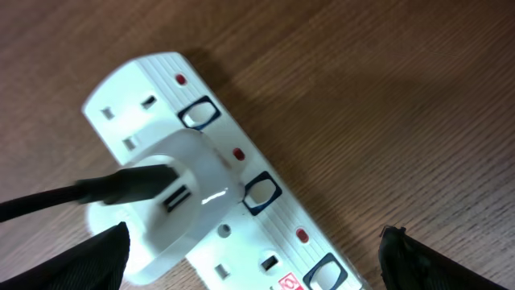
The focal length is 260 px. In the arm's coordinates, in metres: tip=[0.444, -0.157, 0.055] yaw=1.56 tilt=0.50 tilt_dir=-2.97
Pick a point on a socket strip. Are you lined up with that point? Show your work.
Socket strip: pixel (267, 250)
Spot straight below the gripper: (263, 217)
Error right in the picture ≈ 0.002 m
Error up in the picture ≈ -0.017 m
Picture right, in the arm's axes = (cos(yaw), sin(yaw)) = (cos(1.56), sin(1.56)) = (0.011, 1.000)
Picture up, in the arm's axes = (-sin(yaw), cos(yaw)) = (-1.000, 0.011)
Move = error right × picture right + error up × picture up = 0.002 × (0.011, 1.000) + (-0.017) × (-1.000, 0.011) = (0.017, 0.002) m
Target = tip + move = (0.444, -0.157) + (0.017, 0.002) = (0.461, -0.155) m
Distance to move = √(0.017² + 0.002²) = 0.017 m
Lined up (within 0.02 m)? 0.017 < 0.02, so yes
